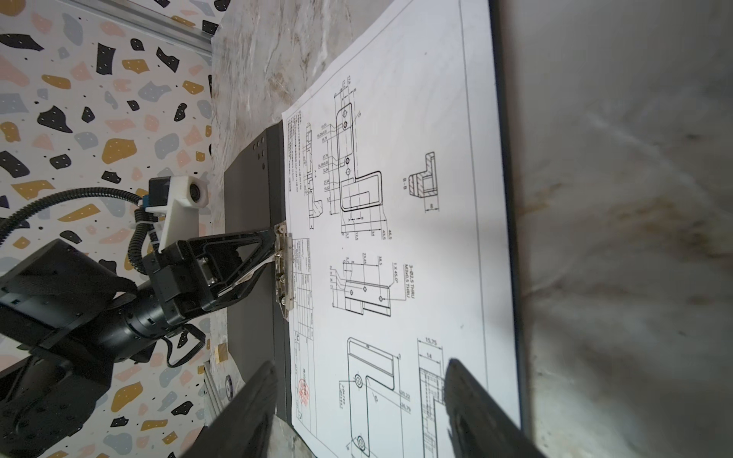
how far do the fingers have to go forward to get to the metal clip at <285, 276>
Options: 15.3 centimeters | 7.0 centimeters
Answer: 15.3 centimeters
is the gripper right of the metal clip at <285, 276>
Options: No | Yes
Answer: Yes
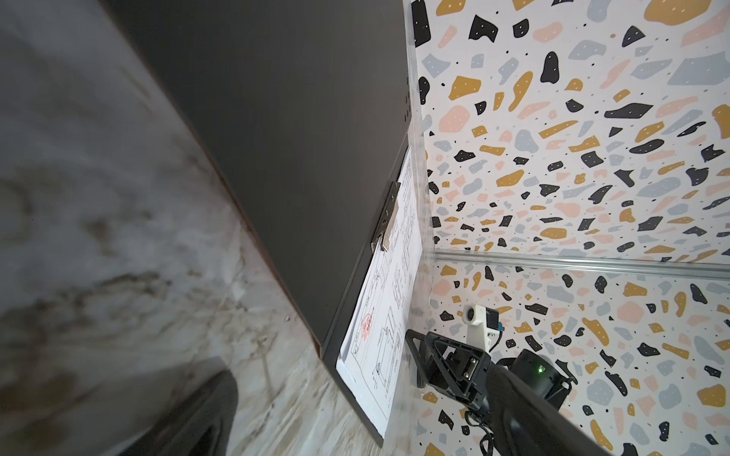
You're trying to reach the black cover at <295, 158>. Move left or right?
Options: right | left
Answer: left
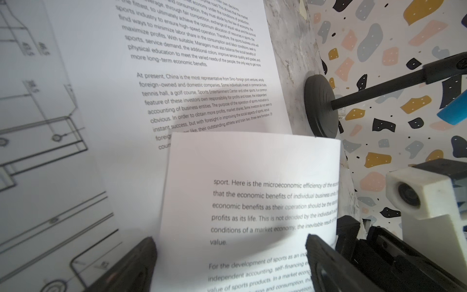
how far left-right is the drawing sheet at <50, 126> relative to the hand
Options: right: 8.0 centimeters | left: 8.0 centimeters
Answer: left: 8.0 centimeters
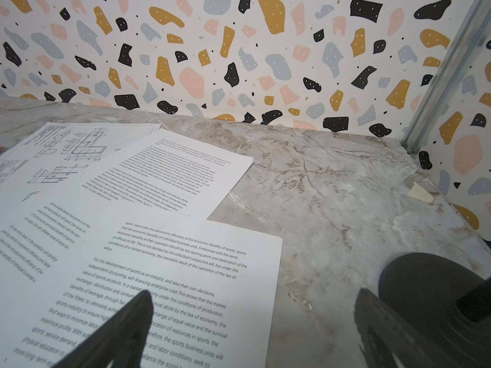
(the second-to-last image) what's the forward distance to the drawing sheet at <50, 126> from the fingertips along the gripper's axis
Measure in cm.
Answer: 1.0 centimeters.
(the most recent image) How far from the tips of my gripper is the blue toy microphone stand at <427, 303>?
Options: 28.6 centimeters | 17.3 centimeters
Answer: 17.3 centimeters
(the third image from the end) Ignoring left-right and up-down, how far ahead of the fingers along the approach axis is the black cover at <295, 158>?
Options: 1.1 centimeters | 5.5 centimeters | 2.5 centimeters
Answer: 5.5 centimeters
